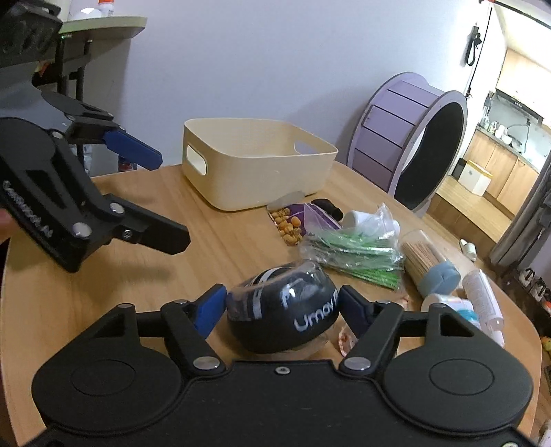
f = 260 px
Depth estimate for the point at (368, 89), please. (in centimeters) Digits only.

111.5

I'm checking: the point at (484, 151) further than 100 cm from the camera? Yes or no?

Yes.

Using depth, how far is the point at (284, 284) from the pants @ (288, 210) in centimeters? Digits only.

Can't see any pants.

Locate any counter and estimate the distance from the camera (centimeters).

(241, 247), 25.0 cm

